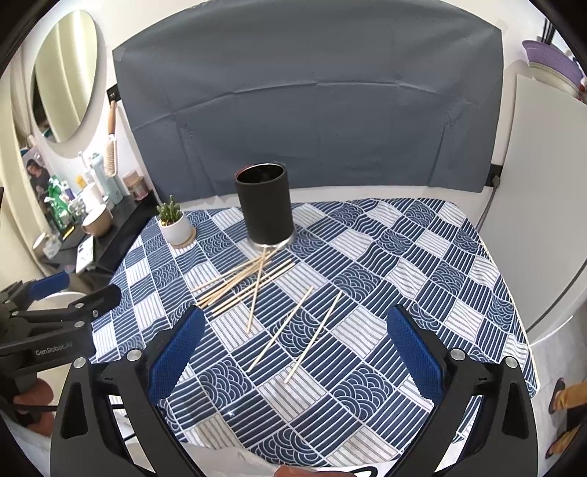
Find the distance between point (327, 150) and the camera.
~56.8 cm

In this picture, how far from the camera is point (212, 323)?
~37.1 cm

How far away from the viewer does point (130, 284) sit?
~45.3 cm

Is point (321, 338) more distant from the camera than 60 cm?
No

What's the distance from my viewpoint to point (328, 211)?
~57.6 cm

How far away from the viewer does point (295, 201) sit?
~65.3 cm

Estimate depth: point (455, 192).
~60.2 cm

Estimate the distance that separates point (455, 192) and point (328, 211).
~46.8 cm

